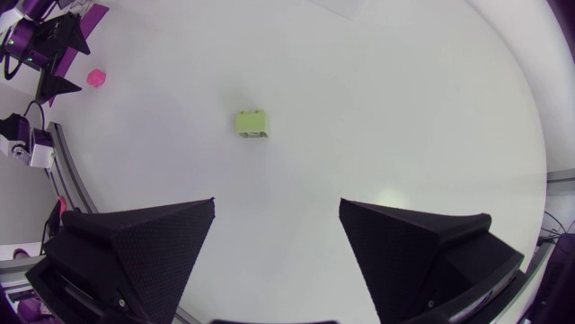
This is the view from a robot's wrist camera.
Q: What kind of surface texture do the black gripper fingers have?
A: A fine, ridged or grid-like texture
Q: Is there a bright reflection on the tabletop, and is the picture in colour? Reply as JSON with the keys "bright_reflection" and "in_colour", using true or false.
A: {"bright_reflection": true, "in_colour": true}
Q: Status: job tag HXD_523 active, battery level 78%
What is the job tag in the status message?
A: HXD_523
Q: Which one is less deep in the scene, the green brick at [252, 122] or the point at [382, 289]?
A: the point at [382, 289]
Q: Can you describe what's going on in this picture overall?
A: A camera looks down past two black gripper fingers at a pale, mostly empty table with a rounded edge. A small light green block sits on the table, and a small pink object lies near the upper left. Dark equipment, cables and metal framing can be seen around the table's edges.
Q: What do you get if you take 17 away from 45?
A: 28
